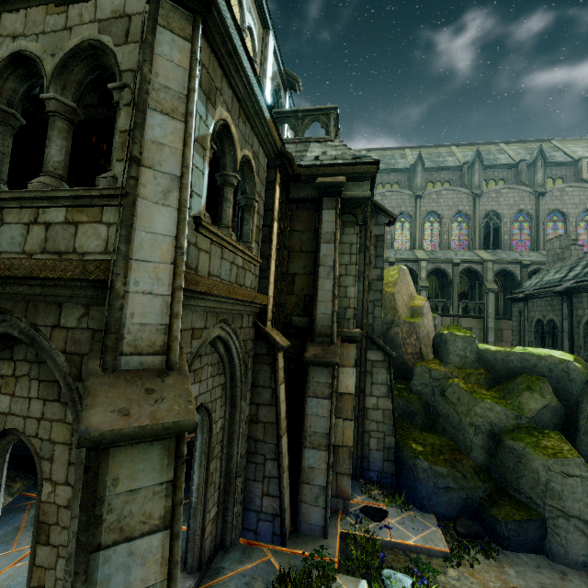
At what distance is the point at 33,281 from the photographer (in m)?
3.00

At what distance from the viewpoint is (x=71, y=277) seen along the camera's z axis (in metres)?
2.82

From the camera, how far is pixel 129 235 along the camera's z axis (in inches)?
104

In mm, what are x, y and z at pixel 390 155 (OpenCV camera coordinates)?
(13527, -19298, 41031)

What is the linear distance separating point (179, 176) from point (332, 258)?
4.84 meters

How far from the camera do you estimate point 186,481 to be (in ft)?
25.7

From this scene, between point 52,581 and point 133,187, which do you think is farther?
point 52,581

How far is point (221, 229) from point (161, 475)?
3654 mm

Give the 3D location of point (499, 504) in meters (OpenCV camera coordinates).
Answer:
(4.68, 4.81, 6.70)

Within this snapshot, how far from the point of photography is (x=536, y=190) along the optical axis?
30.8 meters

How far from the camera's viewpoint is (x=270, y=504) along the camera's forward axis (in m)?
5.95

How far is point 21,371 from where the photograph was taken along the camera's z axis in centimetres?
348

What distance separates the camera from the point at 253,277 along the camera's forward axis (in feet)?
20.0

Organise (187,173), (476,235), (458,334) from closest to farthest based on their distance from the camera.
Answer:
1. (187,173)
2. (458,334)
3. (476,235)

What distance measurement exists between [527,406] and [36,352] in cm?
1016

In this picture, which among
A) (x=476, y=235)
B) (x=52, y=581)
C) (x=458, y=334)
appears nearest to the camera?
(x=52, y=581)

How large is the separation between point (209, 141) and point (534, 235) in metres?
37.7

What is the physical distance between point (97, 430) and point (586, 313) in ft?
61.7

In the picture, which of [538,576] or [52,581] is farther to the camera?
[538,576]

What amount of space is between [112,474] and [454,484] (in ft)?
26.5

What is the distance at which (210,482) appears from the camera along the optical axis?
5.26m

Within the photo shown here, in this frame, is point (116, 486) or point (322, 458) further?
point (322, 458)

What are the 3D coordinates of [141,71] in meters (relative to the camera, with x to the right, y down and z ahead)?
(-1.43, -2.10, 2.77)
